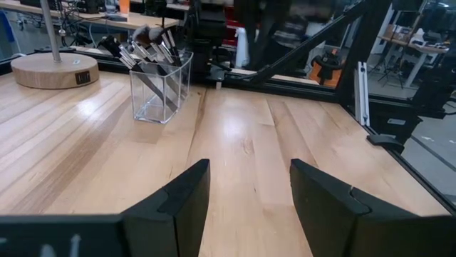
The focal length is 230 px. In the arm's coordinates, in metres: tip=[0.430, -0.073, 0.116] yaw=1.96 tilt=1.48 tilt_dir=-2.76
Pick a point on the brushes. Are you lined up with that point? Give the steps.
Brushes: at (147, 53)
Spot straight below the gripper: below the image
Error right in the image ≈ -0.147 m
Error up in the image ≈ 0.297 m
Image right, in the arm's axes = (cos(yaw), sin(yaw)) = (cos(1.96), sin(1.96)) = (-0.379, 0.925)
Image up, in the arm's axes = (-sin(yaw), cos(yaw)) = (-0.925, -0.379)
Move = error right · image right + error up · image up = -0.147 · (-0.379, 0.925) + 0.297 · (-0.925, -0.379) = (-0.219, -0.249) m
Target = tip + move = (0.430, -0.073) + (-0.219, -0.249) = (0.211, -0.322) m
Length of the move = √((-0.219)² + (-0.249)²) = 0.332 m
Lined up (within 0.02 m)? 0.332 ≥ 0.02, so no
